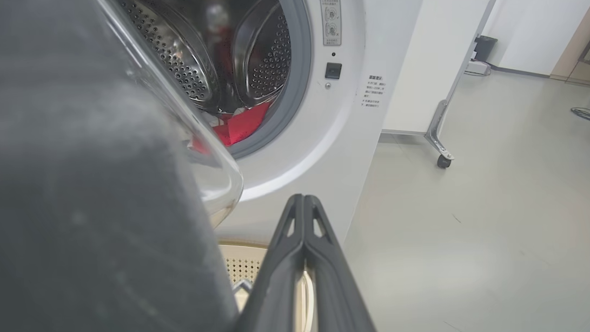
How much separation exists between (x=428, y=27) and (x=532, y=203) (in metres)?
0.761

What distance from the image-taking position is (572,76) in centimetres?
269.8

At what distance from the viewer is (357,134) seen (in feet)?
1.403

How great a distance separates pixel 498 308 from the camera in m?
0.602

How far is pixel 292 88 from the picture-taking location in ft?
1.277

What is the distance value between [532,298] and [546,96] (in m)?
2.470

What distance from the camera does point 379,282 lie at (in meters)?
0.628

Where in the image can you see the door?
(73, 182)

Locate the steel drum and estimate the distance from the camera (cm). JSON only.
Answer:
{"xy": [191, 47], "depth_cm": 58.0}

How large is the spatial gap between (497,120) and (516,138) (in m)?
0.244

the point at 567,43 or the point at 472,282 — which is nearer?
the point at 472,282

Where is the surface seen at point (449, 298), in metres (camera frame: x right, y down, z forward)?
(0.372, 0.319, 0.612)

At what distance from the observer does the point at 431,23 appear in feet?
2.910

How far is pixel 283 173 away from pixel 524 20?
124.28 inches

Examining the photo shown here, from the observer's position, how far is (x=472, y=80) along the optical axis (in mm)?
2340

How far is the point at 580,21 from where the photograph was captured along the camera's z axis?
93.14 inches

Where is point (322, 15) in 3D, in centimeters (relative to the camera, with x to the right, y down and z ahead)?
(3.5, -18.9, 33.5)

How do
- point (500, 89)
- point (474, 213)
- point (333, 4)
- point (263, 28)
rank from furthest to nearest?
point (500, 89) → point (474, 213) → point (263, 28) → point (333, 4)

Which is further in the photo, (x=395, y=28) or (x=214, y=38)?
(x=214, y=38)
